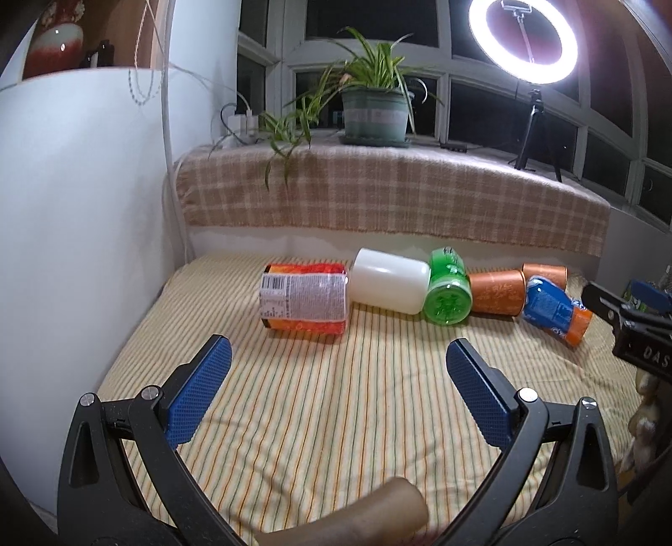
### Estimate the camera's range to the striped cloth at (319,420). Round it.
21 centimeters

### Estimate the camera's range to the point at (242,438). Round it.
18 centimeters

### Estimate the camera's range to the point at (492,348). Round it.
28 centimeters

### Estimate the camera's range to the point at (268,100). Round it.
91 centimeters

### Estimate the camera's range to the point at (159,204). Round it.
39 centimeters

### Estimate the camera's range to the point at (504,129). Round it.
92 centimeters

